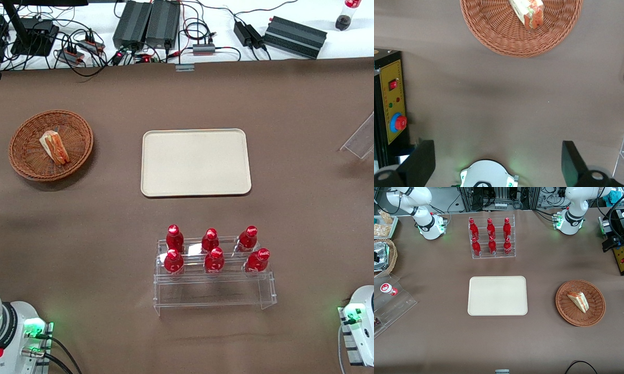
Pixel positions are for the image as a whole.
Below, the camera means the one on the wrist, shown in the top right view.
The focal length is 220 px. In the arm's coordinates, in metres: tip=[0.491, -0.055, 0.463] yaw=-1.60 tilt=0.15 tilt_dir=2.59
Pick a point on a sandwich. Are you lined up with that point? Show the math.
Sandwich: pixel (522, 0)
Where the gripper would land: (522, 47)
Error right in the picture ≈ 0.003 m
Error up in the picture ≈ 0.114 m
Picture right, in the arm's axes = (cos(yaw), sin(yaw)) = (cos(-1.60), sin(-1.60)) = (-0.029, -1.000)
Picture up, in the arm's axes = (-sin(yaw), cos(yaw)) = (1.000, -0.029)
Move = error right × picture right + error up × picture up = 0.003 × (-0.029, -1.000) + 0.114 × (1.000, -0.029) = (0.114, -0.006) m
Target = tip + move = (0.491, -0.055) + (0.114, -0.006) = (0.605, -0.061) m
Length of the move = √(0.114² + (-0.006)²) = 0.114 m
Lined up (within 0.02 m)? 0.114 ≥ 0.02, so no
